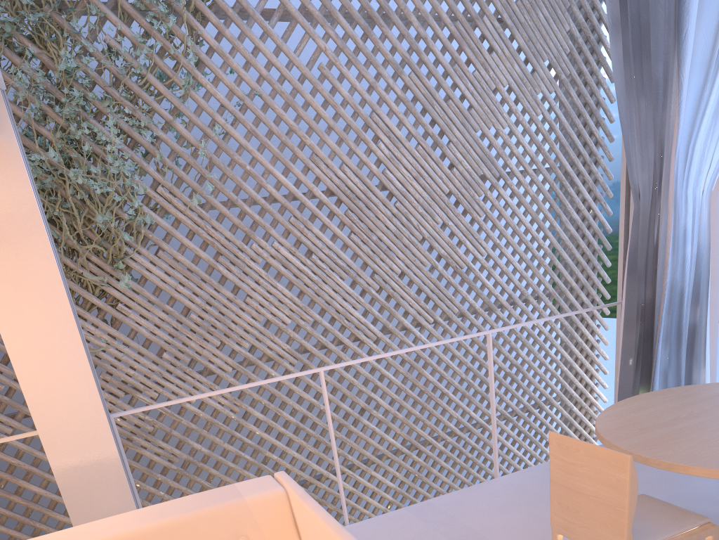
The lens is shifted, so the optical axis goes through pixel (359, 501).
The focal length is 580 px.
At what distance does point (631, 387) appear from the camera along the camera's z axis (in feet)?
6.36

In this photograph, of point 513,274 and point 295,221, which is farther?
point 513,274

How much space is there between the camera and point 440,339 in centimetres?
365

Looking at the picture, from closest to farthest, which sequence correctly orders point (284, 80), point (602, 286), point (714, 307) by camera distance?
point (714, 307) → point (284, 80) → point (602, 286)

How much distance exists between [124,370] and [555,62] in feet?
10.3

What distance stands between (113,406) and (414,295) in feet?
6.00

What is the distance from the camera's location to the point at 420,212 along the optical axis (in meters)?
3.34

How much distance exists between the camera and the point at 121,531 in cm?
109

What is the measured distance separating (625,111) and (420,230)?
1850 mm

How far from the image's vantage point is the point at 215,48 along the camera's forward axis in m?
2.61

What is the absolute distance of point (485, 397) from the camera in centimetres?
396

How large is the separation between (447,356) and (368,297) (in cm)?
90

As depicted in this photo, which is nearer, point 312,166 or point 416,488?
point 312,166

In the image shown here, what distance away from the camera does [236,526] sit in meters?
1.15

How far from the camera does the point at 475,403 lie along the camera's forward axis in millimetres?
3932

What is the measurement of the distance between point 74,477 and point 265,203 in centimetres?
211

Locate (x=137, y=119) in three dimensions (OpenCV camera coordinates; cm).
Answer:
(-98, -169, 255)

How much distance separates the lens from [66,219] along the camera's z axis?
2.51 metres

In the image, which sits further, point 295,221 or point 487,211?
point 487,211

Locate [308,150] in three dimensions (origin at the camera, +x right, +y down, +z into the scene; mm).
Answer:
(-360, -2491, 4088)

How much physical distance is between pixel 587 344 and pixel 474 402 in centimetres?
118

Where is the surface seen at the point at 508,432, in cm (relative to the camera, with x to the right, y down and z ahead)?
(107, -50, 416)

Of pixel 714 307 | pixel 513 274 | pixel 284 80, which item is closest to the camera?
pixel 714 307
